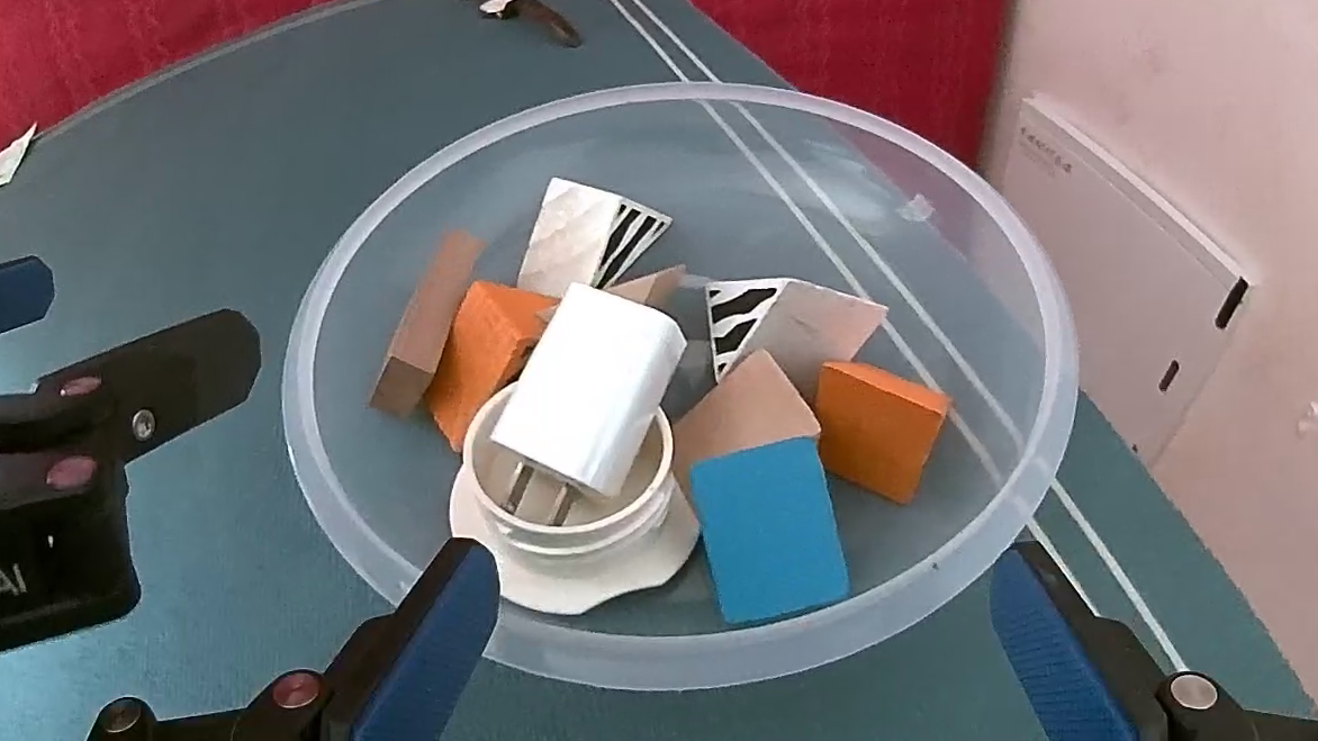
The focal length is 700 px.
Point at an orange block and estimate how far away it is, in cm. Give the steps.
Location: (879, 422)
Edge pixels: (815, 405), (930, 452)
Span in pixels = √((930 − 815)² + (452 − 405)²) = 124 px
Real span ≈ 3.1 cm
Distance = focal length × real span ÷ span in pixels = 700 × 3.1 ÷ 124 = 17.5 cm
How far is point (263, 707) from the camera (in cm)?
6.0
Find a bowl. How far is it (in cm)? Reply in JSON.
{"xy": [773, 182], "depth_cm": 27.5}
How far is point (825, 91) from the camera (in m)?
0.773
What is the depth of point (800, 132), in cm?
26.4
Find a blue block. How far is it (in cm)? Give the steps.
Location: (760, 503)
Edge pixels: (705, 547), (834, 515)
Span in pixels = √((834 − 705)² + (547 − 515)²) = 133 px
Real span ≈ 3.1 cm
Distance = focal length × real span ÷ span in pixels = 700 × 3.1 ÷ 133 = 16.3 cm
